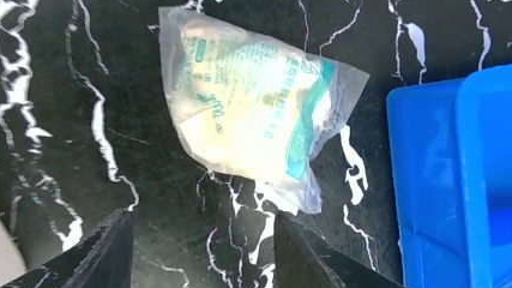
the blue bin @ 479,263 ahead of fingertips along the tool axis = 2.1 cm.
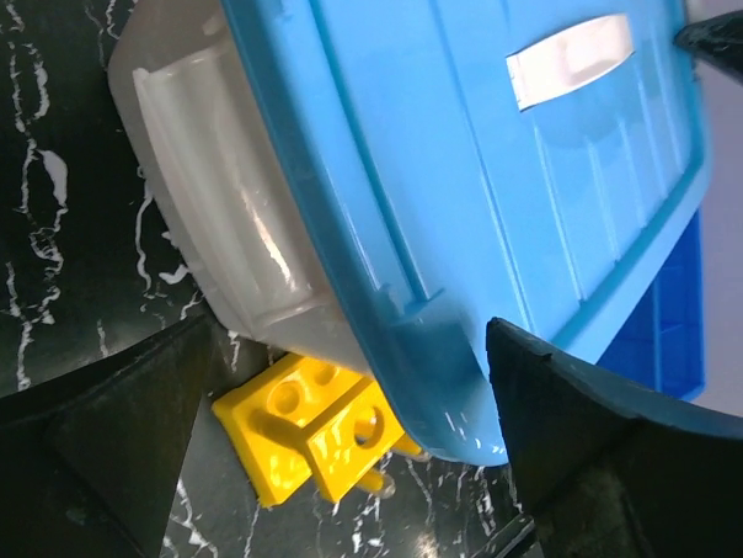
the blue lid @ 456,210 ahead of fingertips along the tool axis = 2.8 cm.
